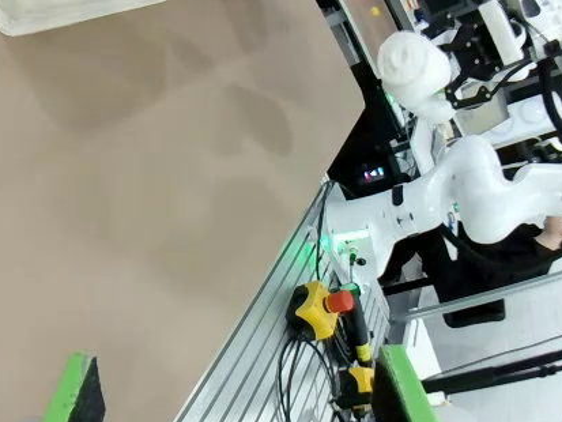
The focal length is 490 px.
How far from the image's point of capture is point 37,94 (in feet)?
1.097

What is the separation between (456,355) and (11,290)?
2934 millimetres

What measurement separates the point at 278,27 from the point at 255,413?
621 millimetres

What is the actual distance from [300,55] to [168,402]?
66.6 centimetres

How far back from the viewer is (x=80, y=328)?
1.022 feet

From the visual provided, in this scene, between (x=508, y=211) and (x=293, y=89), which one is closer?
(x=293, y=89)

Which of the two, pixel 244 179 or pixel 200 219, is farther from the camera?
pixel 244 179

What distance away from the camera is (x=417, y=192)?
1010 mm

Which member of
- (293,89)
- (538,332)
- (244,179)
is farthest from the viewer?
(538,332)

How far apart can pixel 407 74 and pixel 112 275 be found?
44.7cm

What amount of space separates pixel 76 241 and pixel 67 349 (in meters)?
0.079

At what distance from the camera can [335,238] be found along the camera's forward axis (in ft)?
3.476

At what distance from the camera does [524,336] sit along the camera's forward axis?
2.668 m

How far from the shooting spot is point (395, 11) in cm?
302.4

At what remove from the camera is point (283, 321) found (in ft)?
2.709

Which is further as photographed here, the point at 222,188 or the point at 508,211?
the point at 508,211

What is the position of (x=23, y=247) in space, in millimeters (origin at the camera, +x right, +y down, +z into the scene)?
(-167, 23, 291)

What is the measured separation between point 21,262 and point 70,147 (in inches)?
4.09

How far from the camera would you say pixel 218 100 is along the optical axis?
1.845 ft

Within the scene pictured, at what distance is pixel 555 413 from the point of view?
2.152 meters

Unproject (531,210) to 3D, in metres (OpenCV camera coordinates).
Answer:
(0.487, -0.004, 0.876)

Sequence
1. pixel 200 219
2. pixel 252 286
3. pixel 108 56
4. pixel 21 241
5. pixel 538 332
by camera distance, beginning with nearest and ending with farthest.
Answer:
pixel 21 241 < pixel 108 56 < pixel 200 219 < pixel 252 286 < pixel 538 332

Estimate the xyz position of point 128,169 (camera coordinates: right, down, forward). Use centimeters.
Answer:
(-12.8, -3.6, 40.1)
